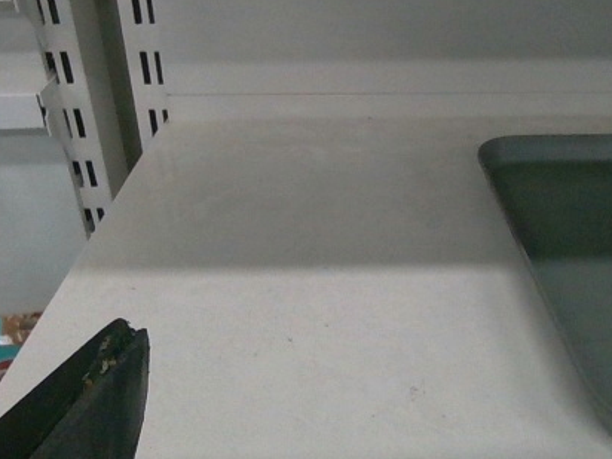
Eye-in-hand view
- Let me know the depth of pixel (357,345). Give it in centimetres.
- Its depth is about 27.5 centimetres.
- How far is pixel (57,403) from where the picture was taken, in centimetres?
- 7.8 centimetres from the camera.
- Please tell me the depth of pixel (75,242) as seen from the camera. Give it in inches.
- Roughly 22.5 inches.
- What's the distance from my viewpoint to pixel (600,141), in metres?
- It's 0.410 metres away.
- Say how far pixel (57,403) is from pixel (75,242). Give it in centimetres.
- approx 52.7 centimetres
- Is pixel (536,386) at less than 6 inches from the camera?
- No
